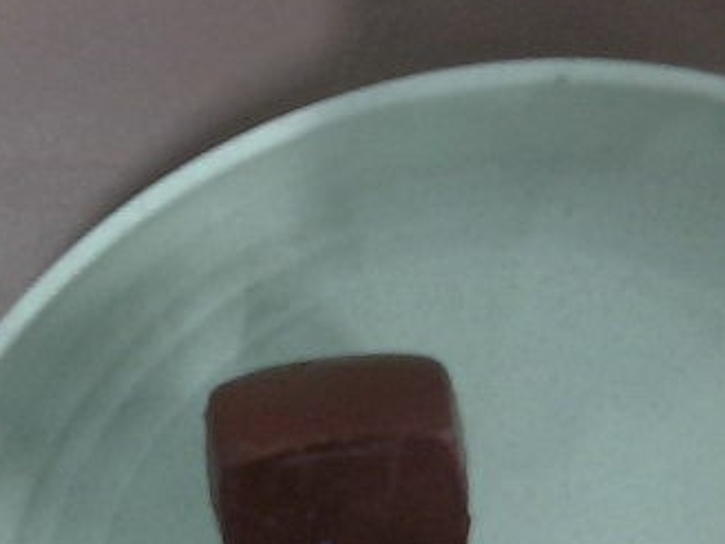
[request] Would you say the surface at (564, 399) lies more than 4.3 inches from where the camera is? Return a boolean.
[reply] true
[request] Depth to the surface at (582, 434), please.
[reply] approximately 6.7 inches
[request] Is the surface at (704, 63) nearer to the camera than the surface at (288, 534), or the other way round?
[reply] the surface at (288, 534)
[request] What's the depth to the surface at (100, 394)?
[reply] approximately 6.0 inches
[request] the camera and the surface at (635, 365) less than 10 inches apart? Return a boolean.
[reply] true
[request] From this vantage point, how far off is the surface at (350, 419)?
[reply] approximately 5.0 inches
[request] Could you tell me how far apart the surface at (564, 399) and the surface at (350, 419) really are?
[reply] approximately 2.2 inches
